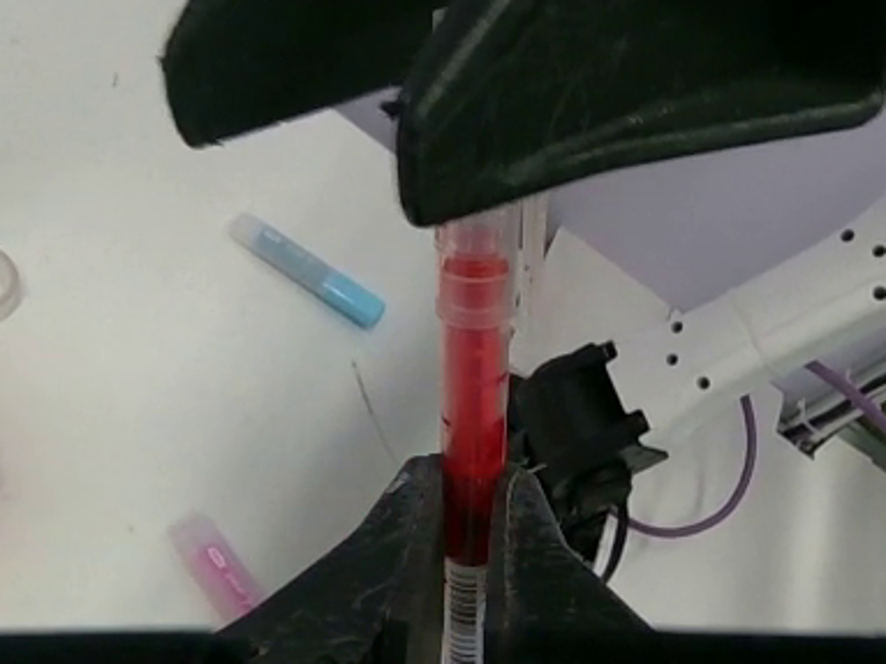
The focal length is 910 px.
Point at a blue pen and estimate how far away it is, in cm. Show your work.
Position in the image: (264, 239)
Edges: (236, 220), (379, 318)
Apparent span = √((379 − 236)² + (318 − 220)²) = 173 px
Real span ≈ 11.9 cm
Depth = focal length × real span ÷ apparent span = 910 × 11.9 ÷ 173 = 62.6 cm
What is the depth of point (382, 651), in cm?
7.5
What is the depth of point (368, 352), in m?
0.636
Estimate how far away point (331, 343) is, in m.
0.622
